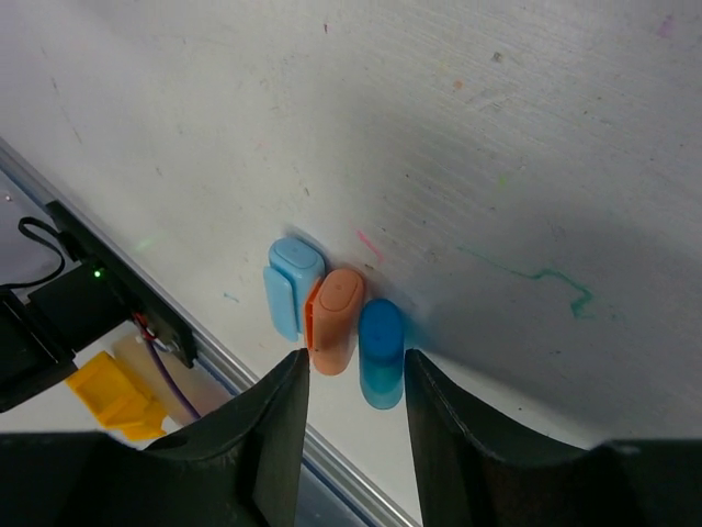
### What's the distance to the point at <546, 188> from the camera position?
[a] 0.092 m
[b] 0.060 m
[a] 0.092 m

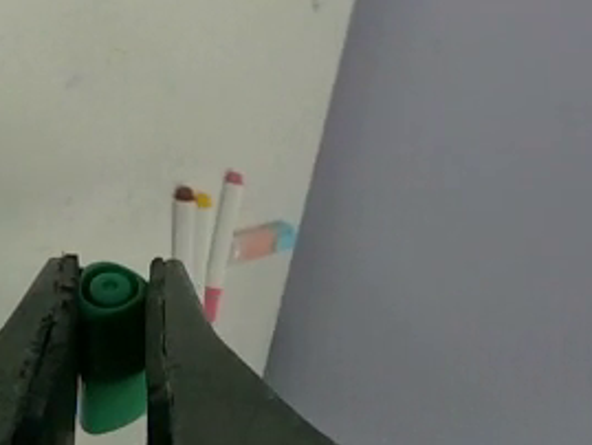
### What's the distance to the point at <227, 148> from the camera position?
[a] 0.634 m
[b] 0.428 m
[a] 0.634 m

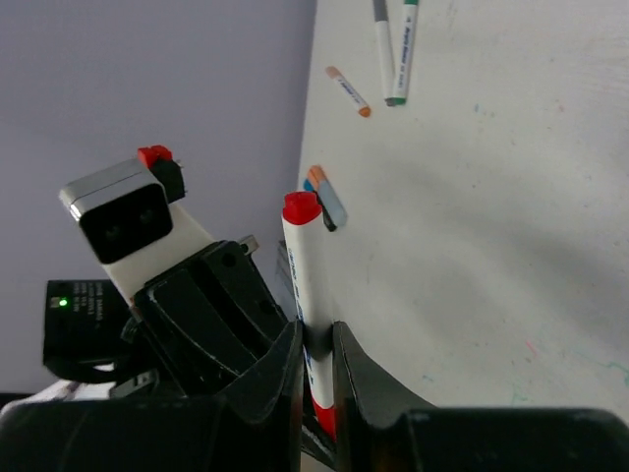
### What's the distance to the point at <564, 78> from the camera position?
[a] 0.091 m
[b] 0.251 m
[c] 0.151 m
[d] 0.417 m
[b] 0.251 m

